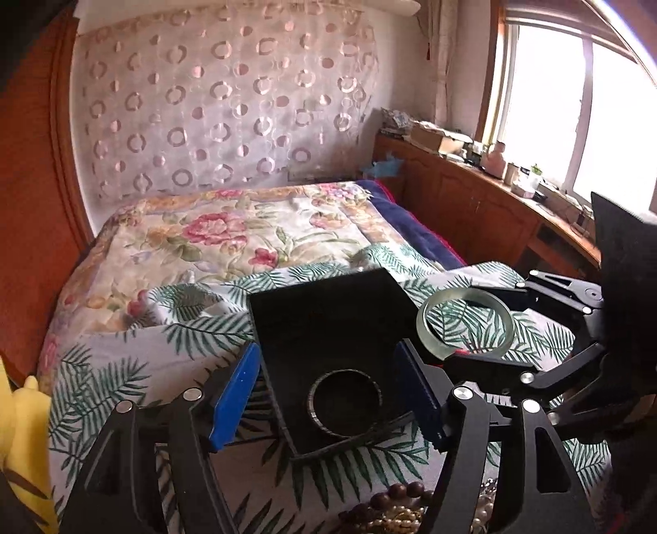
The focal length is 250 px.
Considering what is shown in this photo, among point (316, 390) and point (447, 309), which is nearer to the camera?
point (316, 390)

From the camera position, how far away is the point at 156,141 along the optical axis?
1276 mm

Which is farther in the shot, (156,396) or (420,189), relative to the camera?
(420,189)

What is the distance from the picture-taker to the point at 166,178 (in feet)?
4.874

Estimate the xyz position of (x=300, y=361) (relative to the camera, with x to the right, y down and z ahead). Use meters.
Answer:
(-0.023, 0.070, 0.208)

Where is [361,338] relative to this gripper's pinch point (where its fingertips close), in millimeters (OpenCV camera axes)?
(32, 20, 101)

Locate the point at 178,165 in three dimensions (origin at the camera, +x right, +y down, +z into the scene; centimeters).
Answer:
(-109.1, -83.1, 147.1)

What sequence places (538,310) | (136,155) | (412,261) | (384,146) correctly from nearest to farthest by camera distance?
(538,310)
(412,261)
(136,155)
(384,146)

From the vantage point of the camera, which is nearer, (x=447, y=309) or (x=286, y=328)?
(x=286, y=328)

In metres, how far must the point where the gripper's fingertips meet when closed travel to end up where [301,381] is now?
0.083

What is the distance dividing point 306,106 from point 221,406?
2.005 m

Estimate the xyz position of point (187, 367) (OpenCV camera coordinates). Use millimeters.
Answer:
(-126, 78, 190)

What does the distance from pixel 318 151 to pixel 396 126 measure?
673mm

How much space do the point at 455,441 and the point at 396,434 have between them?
13.7 cm

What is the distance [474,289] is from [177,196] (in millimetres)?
1312

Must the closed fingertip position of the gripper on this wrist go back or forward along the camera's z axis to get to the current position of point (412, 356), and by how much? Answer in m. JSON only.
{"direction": "back", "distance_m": 0.032}

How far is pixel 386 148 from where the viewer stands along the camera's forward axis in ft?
6.029

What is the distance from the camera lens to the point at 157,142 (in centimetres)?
128.8

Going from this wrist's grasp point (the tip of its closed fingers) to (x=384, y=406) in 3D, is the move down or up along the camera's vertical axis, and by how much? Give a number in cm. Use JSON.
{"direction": "down", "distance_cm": 6.4}

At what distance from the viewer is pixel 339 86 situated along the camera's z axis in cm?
151.1

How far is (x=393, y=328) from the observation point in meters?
0.223

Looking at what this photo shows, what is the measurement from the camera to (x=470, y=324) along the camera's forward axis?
0.859ft

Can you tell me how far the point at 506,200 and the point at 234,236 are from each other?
1.312 metres

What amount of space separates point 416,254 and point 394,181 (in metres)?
1.072

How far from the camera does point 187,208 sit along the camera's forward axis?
3.288 feet

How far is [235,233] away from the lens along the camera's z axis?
87.7 centimetres

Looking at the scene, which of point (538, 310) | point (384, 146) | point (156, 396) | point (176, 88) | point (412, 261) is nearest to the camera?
point (538, 310)
